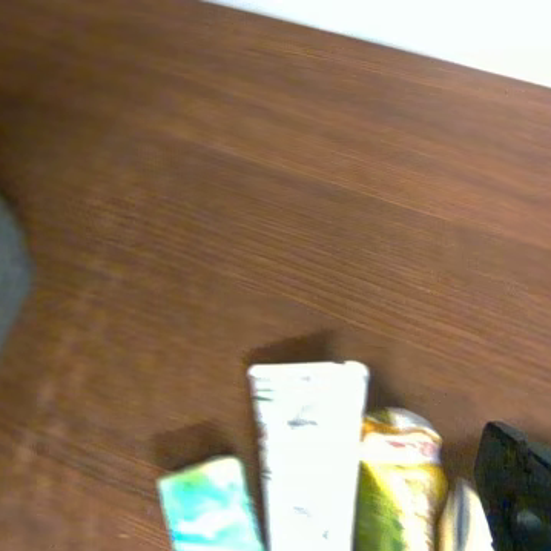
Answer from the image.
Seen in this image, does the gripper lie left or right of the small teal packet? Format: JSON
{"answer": "right"}
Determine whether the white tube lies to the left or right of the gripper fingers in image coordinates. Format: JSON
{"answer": "right"}
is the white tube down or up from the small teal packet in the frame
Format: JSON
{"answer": "up"}
